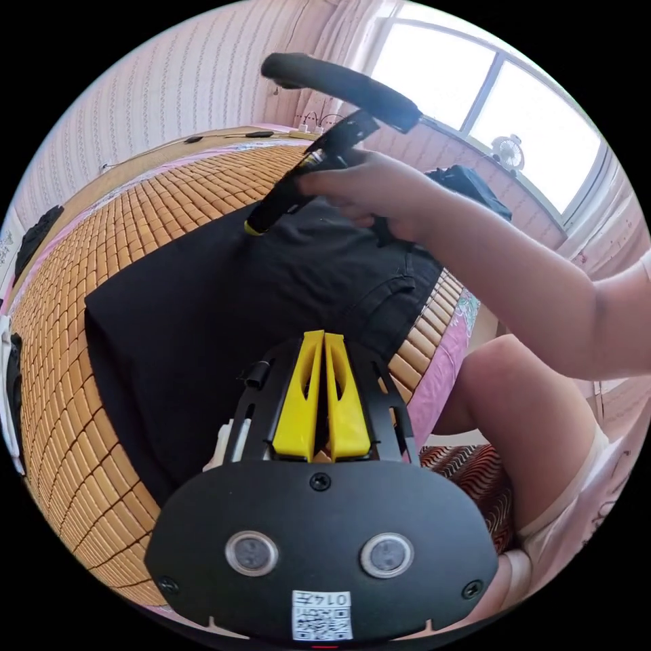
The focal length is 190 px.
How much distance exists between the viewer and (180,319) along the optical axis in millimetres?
152

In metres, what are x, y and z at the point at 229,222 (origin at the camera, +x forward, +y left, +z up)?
(0.232, 0.145, 0.162)

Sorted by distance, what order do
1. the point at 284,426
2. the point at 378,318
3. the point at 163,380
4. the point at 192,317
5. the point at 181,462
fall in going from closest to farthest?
1. the point at 284,426
2. the point at 181,462
3. the point at 163,380
4. the point at 192,317
5. the point at 378,318

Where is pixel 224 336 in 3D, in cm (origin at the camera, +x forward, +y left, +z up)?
(15.6, 9.2, -0.4)

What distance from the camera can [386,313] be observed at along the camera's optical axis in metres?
0.208

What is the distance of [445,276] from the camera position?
0.283 m

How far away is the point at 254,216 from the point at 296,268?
8.0 centimetres

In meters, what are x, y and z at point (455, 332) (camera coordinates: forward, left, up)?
(0.232, -0.178, -0.001)

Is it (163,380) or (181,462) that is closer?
(181,462)

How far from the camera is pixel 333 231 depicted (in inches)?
10.24

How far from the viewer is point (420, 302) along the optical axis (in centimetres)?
23.0

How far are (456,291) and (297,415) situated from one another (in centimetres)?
32.1

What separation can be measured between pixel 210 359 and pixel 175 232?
8.82 inches

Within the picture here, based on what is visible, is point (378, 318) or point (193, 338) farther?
point (378, 318)

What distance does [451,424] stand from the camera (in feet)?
0.896

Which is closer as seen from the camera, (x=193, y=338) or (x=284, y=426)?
(x=284, y=426)

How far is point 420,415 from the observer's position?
0.168 meters

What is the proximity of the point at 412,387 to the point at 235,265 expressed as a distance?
0.759 feet

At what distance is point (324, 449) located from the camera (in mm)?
132

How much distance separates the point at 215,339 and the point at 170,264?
5.10 inches

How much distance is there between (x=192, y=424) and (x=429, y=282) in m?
0.325

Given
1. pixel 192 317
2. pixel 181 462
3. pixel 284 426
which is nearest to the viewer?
pixel 284 426

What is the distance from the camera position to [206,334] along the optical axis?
0.152 meters
